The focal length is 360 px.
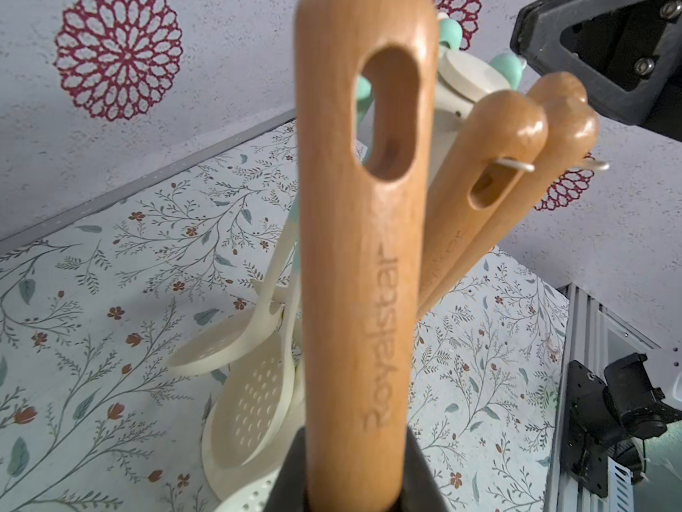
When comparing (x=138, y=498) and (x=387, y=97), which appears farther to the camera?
(x=138, y=498)

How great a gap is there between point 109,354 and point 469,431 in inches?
17.74

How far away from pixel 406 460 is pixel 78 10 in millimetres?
502

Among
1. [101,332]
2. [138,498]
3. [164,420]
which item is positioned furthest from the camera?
[101,332]

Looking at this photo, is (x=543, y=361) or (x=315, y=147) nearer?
(x=315, y=147)

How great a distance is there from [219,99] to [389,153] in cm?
64.9

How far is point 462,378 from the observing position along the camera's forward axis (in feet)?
1.731

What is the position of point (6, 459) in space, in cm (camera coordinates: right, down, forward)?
(-29.5, 16.9, 33.7)

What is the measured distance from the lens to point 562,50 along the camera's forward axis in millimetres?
135

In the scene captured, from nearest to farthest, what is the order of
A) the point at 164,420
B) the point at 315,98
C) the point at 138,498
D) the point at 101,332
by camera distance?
the point at 315,98, the point at 138,498, the point at 164,420, the point at 101,332

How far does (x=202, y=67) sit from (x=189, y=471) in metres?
0.506

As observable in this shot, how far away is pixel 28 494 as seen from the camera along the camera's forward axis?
1.078 feet

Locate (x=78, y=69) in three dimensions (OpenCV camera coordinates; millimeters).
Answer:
(-296, -199, 415)

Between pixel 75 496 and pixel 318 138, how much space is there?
42.9cm

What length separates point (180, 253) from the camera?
0.505 metres

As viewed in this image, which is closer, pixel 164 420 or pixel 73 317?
pixel 164 420

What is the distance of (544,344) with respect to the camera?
0.622 meters

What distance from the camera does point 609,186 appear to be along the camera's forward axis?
2.113ft

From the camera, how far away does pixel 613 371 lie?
19.75 inches

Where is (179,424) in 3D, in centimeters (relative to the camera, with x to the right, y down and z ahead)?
(-16.8, 16.5, 39.0)

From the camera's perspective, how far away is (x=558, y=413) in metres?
0.548

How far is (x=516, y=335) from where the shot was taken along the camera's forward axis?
611mm

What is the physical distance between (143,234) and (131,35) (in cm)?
23.3
